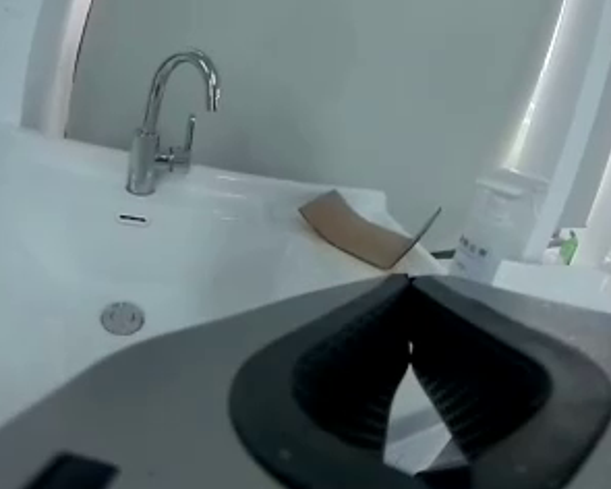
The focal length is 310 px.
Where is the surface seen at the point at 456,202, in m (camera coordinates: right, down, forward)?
(0.587, -0.142, 1.142)

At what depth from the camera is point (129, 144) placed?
720 mm

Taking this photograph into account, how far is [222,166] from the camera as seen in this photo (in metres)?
0.809

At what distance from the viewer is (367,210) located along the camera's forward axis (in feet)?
2.335

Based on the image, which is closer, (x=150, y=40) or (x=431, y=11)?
(x=150, y=40)

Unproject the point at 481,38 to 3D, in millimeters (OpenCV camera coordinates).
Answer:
(575, -677, 774)

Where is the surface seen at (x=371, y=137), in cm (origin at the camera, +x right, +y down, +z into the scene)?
(18.8, -31.0, 87.8)

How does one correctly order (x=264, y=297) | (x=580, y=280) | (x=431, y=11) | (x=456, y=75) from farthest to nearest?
(x=580, y=280)
(x=456, y=75)
(x=431, y=11)
(x=264, y=297)

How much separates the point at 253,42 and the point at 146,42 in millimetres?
249

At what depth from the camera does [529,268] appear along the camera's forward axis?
116.5 cm

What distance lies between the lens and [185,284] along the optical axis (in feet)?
1.649

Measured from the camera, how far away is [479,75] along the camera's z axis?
0.855 meters

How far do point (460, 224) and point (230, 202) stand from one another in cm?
99.0

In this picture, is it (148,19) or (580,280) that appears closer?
(148,19)

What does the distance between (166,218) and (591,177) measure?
2225 millimetres

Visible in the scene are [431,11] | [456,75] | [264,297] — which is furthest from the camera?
[456,75]

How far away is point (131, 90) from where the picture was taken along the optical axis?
65.6cm

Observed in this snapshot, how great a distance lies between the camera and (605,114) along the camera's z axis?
120.5cm

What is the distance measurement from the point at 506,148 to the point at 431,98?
50.2 centimetres

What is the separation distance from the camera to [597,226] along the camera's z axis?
5.397 feet

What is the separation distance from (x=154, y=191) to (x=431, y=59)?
0.826 meters

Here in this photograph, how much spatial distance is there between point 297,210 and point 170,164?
0.251 m

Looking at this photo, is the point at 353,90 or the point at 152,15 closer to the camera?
the point at 152,15
